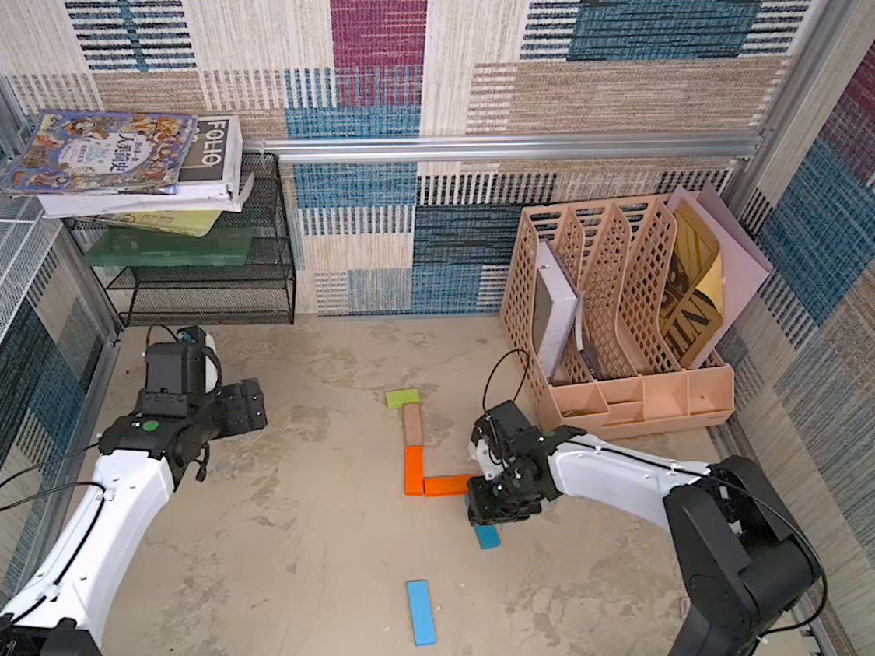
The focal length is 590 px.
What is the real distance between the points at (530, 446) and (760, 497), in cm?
25.2
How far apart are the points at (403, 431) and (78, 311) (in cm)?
67.7
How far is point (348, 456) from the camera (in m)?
1.02
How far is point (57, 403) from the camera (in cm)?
106.6
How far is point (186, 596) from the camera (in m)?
0.88
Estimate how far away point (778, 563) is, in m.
0.50
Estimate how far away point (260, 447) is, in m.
1.04
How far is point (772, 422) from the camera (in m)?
0.99
